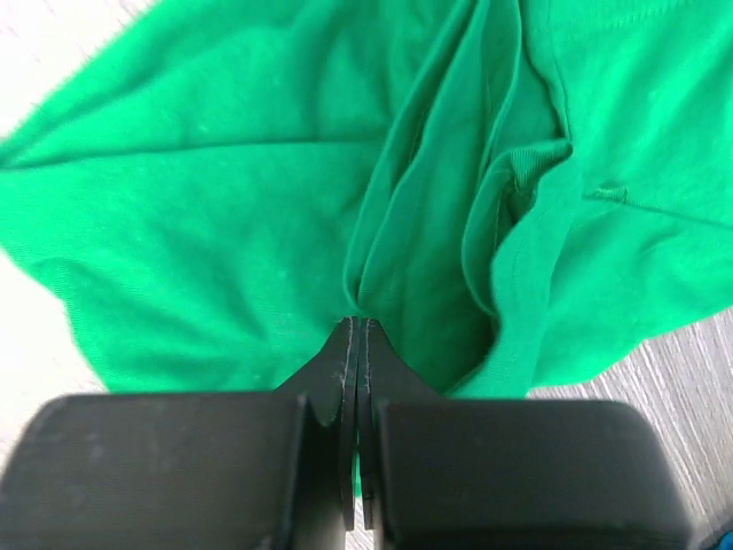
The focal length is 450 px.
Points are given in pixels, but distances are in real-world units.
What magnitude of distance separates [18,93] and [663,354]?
296 mm

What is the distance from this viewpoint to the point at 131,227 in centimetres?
13.8

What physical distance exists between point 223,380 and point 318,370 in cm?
8.6

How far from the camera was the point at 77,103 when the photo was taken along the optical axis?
0.454ft

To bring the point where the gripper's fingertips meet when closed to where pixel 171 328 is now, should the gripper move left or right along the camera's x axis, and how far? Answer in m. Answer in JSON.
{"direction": "left", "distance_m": 0.066}

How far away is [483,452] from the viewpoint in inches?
1.25

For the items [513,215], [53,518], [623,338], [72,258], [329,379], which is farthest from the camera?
[623,338]

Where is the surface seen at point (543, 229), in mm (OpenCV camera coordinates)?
(65, -17, 166)

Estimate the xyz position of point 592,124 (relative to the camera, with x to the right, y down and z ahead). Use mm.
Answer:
(84, -56, 166)

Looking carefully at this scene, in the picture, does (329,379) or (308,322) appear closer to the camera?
(329,379)

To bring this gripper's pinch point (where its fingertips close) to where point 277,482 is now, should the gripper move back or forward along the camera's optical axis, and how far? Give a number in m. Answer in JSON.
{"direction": "back", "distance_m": 0.116}

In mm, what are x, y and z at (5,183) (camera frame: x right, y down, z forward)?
(-106, -26, 130)

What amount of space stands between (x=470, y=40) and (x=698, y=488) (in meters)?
0.28

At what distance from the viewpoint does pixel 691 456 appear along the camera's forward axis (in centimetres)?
25.5

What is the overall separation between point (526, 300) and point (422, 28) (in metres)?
0.10

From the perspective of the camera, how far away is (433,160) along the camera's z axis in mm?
160

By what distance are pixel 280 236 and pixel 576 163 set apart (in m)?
0.11

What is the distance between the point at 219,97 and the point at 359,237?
65 millimetres

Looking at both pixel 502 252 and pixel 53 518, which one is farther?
pixel 502 252

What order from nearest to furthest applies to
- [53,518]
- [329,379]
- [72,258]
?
[53,518] < [329,379] < [72,258]

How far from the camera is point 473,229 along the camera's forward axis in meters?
0.16

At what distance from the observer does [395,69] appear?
0.15 meters

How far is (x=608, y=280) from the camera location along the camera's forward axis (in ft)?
0.62

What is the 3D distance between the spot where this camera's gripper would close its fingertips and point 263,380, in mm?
50

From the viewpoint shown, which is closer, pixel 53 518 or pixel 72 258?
pixel 53 518

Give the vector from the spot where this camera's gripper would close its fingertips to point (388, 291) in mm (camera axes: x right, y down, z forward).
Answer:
(10, -12, 19)

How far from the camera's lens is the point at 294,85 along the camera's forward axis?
14.7 cm
